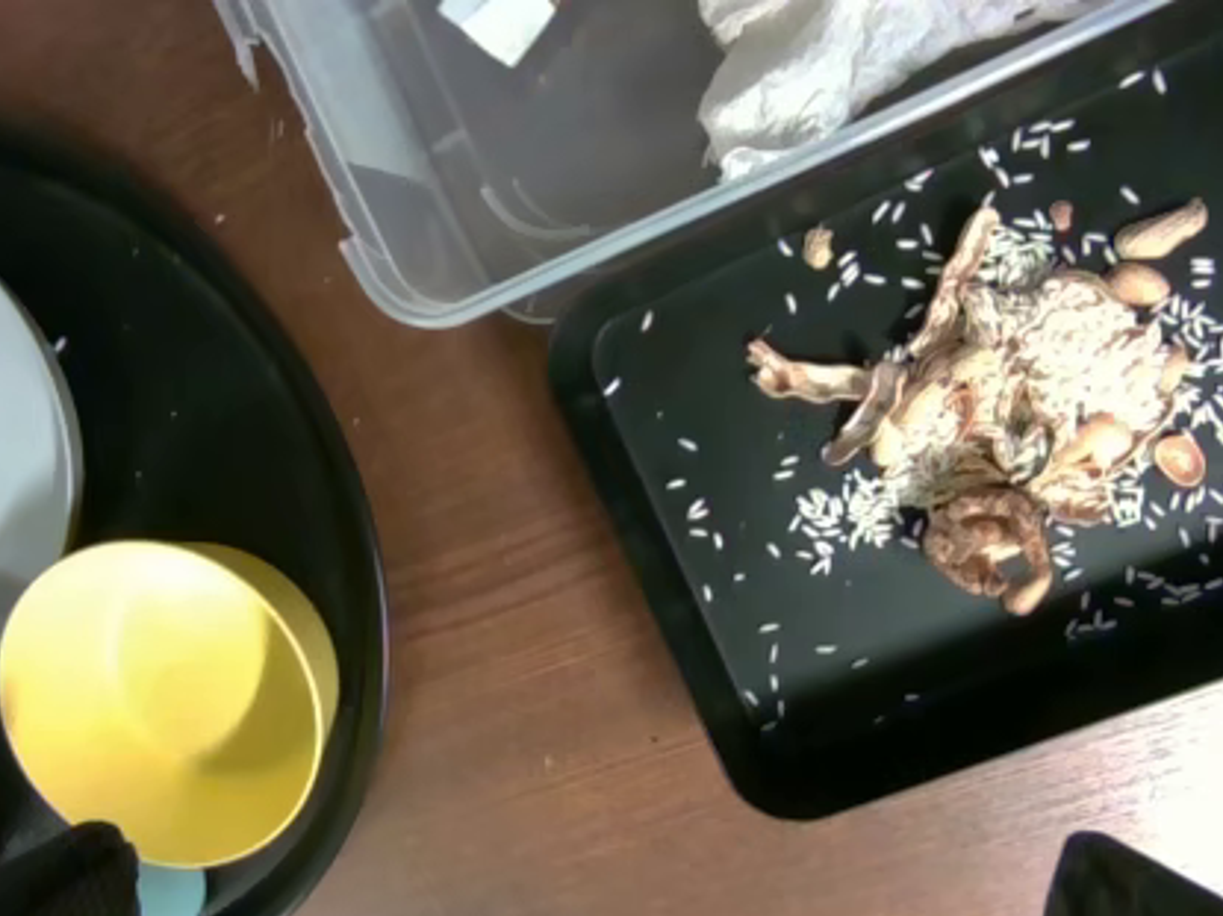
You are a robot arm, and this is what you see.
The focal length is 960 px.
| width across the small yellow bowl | 4.8 inches |
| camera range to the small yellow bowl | 14.6 inches |
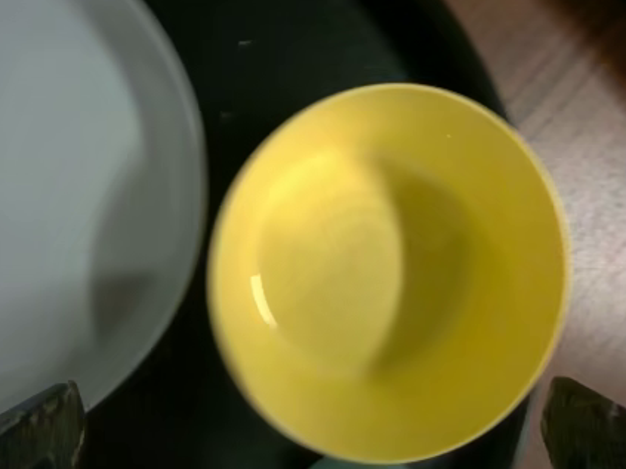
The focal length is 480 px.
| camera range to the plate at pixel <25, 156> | 6.7 inches |
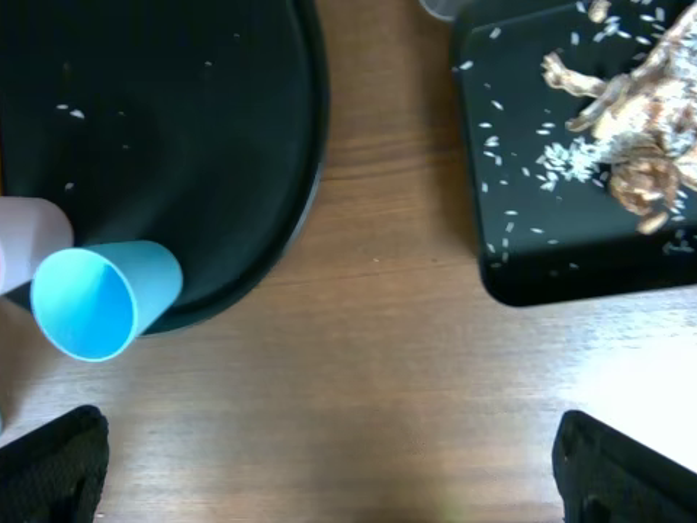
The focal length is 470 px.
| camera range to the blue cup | 14.2 inches |
